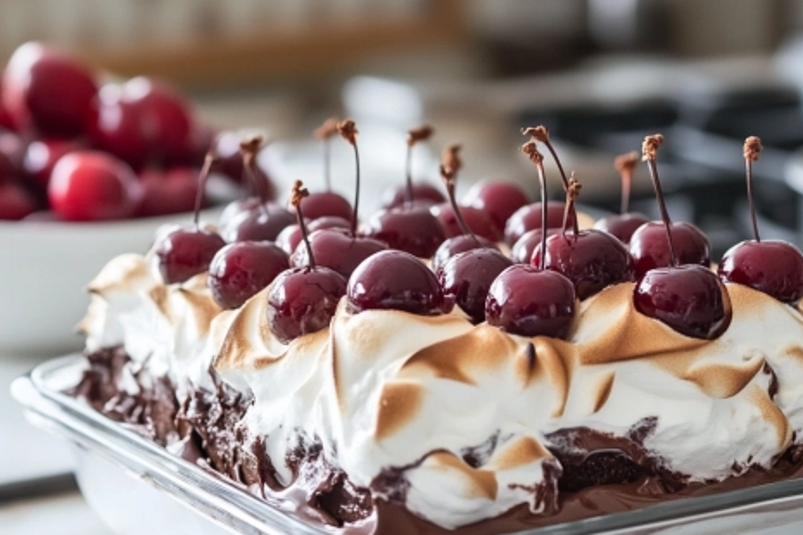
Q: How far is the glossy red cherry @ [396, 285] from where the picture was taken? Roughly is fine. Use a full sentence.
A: The distance between the lens and the glossy red cherry @ [396, 285] is 0.65 m.
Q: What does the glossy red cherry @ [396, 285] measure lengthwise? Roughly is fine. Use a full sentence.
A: The estimate for the length of the glossy red cherry @ [396, 285] is 0.03 m.
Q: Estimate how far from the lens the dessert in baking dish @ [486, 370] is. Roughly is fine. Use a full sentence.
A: The distance from the camera to the dessert in baking dish @ [486, 370] comes out to 0.64 m.
